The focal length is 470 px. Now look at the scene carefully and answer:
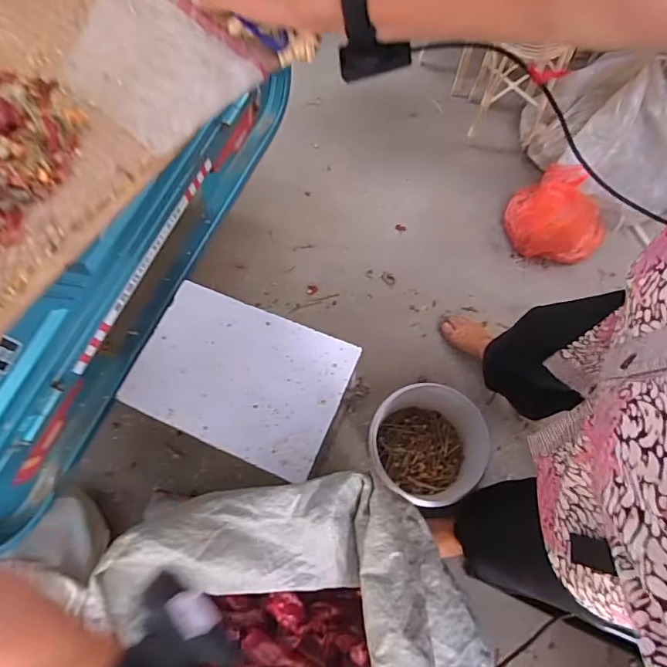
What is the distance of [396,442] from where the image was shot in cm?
113.9

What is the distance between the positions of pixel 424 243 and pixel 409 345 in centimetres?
33.2

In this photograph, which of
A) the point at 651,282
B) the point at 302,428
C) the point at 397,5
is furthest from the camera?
the point at 302,428

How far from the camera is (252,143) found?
1027 mm

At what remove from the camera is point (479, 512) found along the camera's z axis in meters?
1.033

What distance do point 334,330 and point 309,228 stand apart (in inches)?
13.66

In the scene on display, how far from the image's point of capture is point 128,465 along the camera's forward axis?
1.236m

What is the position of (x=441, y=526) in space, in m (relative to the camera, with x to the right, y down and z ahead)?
(0.252, 0.453, 1.109)

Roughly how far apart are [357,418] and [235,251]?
0.607 meters

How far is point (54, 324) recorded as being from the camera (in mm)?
686

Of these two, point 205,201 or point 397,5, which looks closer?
point 397,5

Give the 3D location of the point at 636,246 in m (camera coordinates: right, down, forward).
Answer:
(0.872, -0.250, 1.362)

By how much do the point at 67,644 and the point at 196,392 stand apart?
1.934 ft

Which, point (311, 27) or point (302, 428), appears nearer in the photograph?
point (311, 27)

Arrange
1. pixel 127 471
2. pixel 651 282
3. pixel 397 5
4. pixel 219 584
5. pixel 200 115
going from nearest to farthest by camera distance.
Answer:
pixel 651 282 → pixel 397 5 → pixel 200 115 → pixel 219 584 → pixel 127 471

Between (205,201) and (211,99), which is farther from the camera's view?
(205,201)

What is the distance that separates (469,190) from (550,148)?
253mm

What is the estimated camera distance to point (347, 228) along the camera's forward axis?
4.750 feet

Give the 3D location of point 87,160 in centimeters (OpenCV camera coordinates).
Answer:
(-22.5, -15.8, 43.2)

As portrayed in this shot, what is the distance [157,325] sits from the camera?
88.1 centimetres

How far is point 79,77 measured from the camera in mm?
475

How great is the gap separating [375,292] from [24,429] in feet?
3.017

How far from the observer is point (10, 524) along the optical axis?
78.0 centimetres
